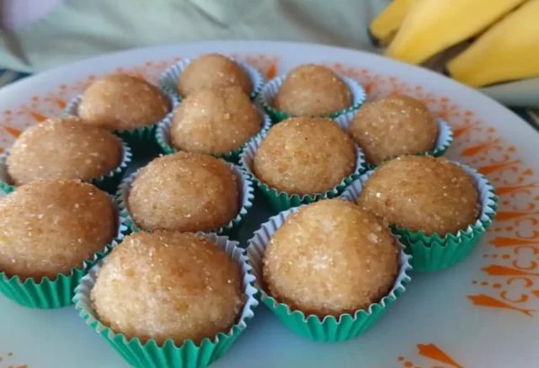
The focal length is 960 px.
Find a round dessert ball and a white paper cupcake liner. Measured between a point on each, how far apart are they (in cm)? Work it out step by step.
Round dessert ball: at (168, 288), depth ~ 20.5 cm
White paper cupcake liner: at (169, 347), depth ~ 20.3 cm
Difference across the image ~ 1.2 cm
Depth difference = 20.5 - 20.3 = 0.2 cm
Total distance = sqrt(difference across the image**2 + depth difference**2) = sqrt(1.2**2 + 0.2**2) = 1.2 cm
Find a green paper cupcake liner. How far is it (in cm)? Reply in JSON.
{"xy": [312, 321], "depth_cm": 21.1}
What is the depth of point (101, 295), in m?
0.211
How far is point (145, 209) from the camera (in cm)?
23.9
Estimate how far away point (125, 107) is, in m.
0.280
